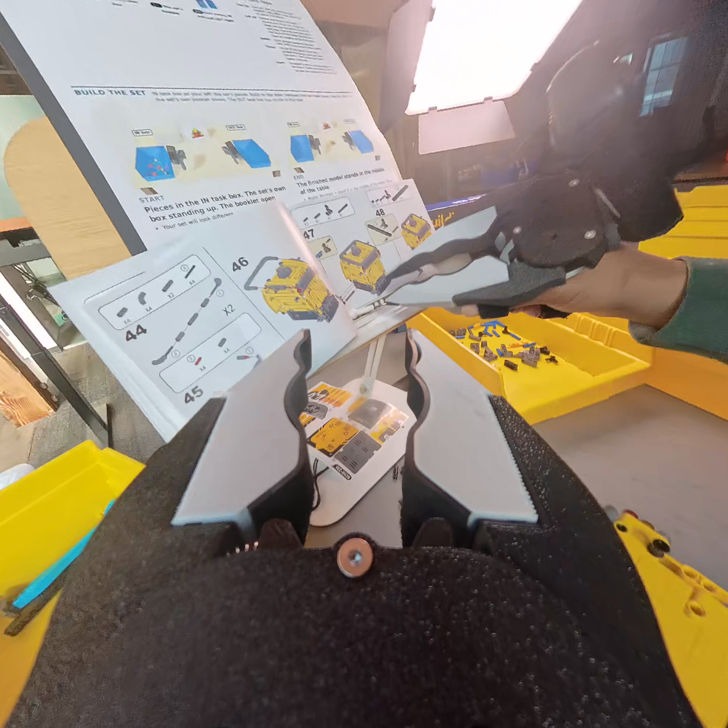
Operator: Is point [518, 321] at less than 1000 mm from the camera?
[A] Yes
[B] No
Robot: A
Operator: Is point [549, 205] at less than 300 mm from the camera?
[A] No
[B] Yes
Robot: B
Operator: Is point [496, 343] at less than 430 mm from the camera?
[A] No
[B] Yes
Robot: A
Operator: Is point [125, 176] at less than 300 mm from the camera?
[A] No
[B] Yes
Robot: B
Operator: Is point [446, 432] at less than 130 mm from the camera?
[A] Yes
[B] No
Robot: A
